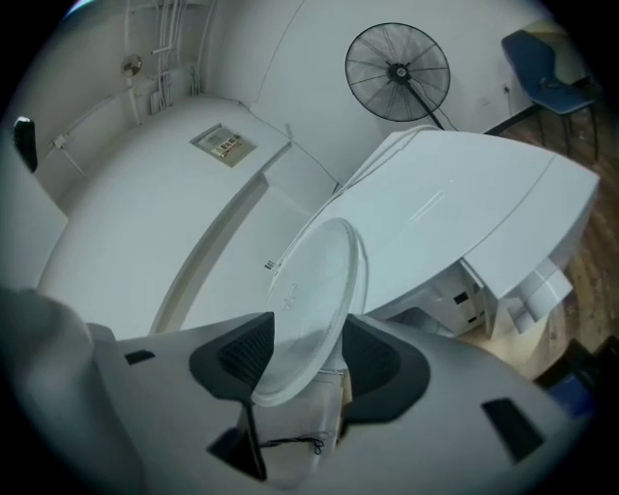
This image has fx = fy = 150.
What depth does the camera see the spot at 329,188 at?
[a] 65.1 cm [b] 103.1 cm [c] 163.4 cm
[c] 163.4 cm
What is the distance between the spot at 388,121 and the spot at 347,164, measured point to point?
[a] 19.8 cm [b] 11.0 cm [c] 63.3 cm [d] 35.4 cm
[c] 63.3 cm
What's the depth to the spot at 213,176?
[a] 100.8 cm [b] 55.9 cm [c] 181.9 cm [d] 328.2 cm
[a] 100.8 cm
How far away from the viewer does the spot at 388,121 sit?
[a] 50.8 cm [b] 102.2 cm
[b] 102.2 cm
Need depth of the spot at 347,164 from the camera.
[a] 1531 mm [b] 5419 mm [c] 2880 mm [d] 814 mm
[a] 1531 mm
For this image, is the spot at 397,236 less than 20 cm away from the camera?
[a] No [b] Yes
[b] Yes
